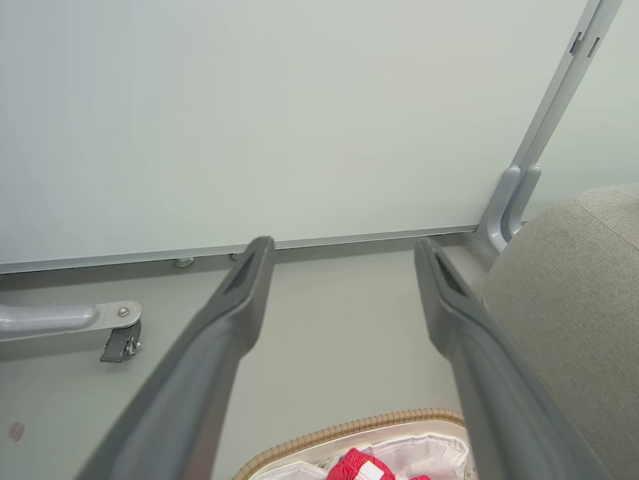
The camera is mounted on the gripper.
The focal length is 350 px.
[INFO] the spot at (x=500, y=184)/the spot at (x=212, y=212) farther from lens: The spot at (x=500, y=184).
[INFO] viewer distance to the spot at (x=434, y=450): 393 millimeters.
[INFO] which nearer the spot at (x=232, y=54) vs the spot at (x=483, y=217): The spot at (x=232, y=54).
[INFO] the spot at (x=350, y=450) camera depth: 355 millimeters.
[INFO] the spot at (x=273, y=84) distance from viewpoint: 488 millimeters.
[INFO] estimated 3D distance, the spot at (x=483, y=217) to the spot at (x=232, y=54): 639 millimeters.
